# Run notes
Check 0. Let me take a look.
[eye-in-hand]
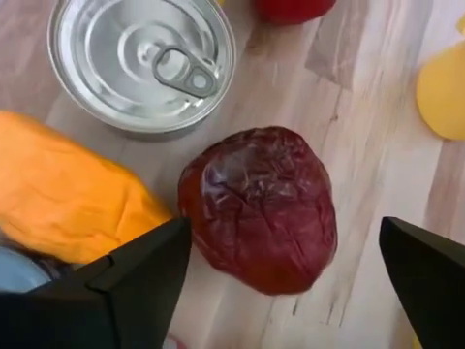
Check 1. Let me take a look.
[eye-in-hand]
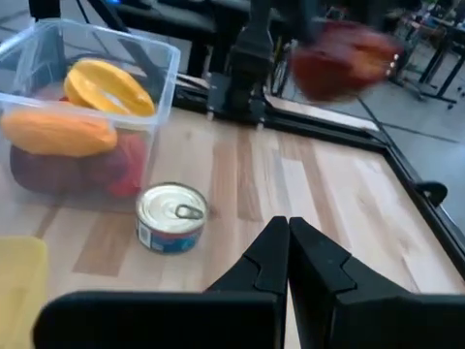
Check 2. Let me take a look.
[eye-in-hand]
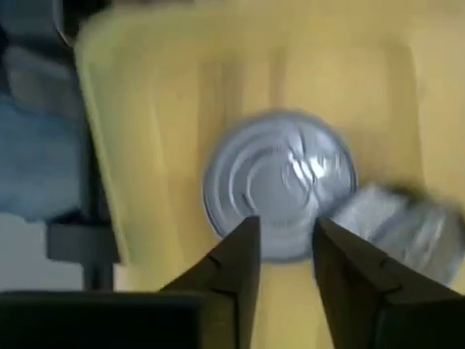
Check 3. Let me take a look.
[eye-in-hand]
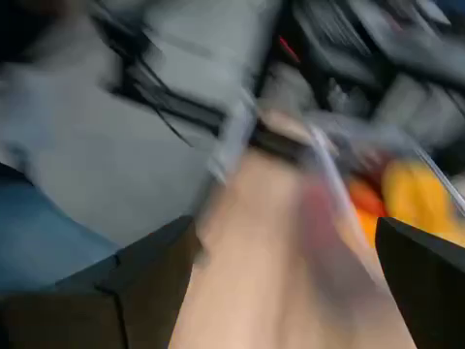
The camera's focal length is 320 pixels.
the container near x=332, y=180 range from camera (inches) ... 13.5
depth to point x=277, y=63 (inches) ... 19.6
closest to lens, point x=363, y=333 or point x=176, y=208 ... point x=363, y=333
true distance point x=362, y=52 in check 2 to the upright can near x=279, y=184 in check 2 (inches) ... 4.0
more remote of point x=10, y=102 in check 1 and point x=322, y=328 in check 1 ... point x=10, y=102 in check 1
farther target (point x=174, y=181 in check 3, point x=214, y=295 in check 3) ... point x=174, y=181 in check 3
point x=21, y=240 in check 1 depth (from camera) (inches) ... 13.5
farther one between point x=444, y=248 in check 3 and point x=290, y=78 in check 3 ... point x=290, y=78 in check 3
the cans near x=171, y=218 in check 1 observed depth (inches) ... 14.7
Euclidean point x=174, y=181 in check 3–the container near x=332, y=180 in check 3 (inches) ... 10.0
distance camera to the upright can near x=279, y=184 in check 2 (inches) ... 6.5
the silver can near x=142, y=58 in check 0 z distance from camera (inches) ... 6.3
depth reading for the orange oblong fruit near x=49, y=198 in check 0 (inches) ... 5.6
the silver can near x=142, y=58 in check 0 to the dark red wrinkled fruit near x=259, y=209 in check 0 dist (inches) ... 3.8
